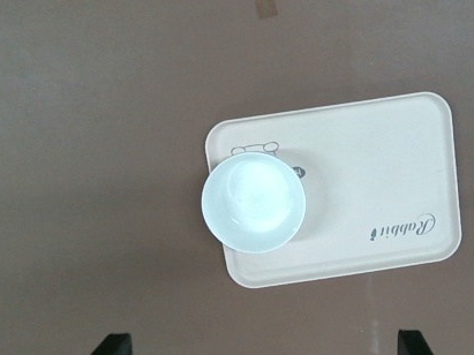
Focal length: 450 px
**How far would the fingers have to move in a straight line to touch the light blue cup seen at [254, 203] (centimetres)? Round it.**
39 centimetres

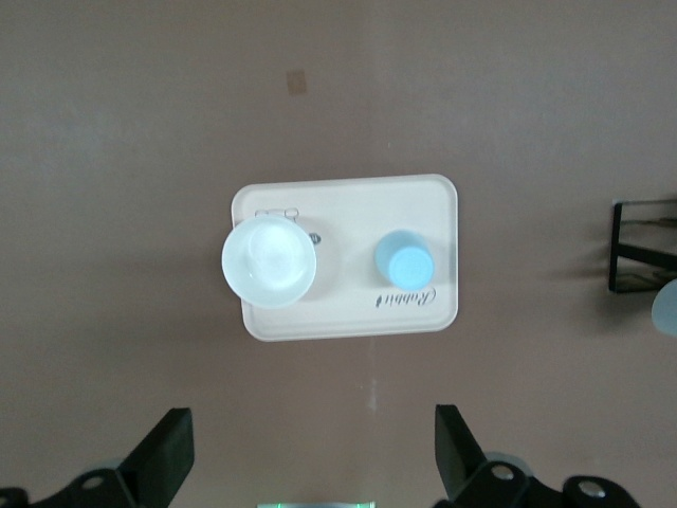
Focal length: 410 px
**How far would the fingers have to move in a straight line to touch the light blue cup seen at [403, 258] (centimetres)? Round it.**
33 centimetres

